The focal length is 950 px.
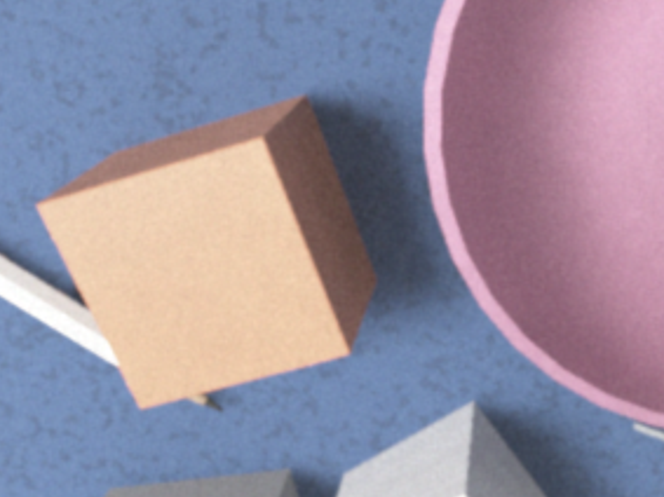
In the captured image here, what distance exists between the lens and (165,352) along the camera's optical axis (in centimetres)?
20.7

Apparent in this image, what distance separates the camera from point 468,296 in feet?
0.77

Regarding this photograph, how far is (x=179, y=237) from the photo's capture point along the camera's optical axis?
0.645 ft

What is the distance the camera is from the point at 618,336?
20.4 centimetres

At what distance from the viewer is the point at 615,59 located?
203mm

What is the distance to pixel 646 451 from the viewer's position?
0.788 ft

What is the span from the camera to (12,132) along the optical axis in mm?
240

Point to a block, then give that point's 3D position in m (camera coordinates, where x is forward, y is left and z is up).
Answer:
[217,254], at (0.197, 0.022, -0.001)

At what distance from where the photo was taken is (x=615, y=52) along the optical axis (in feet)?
0.67
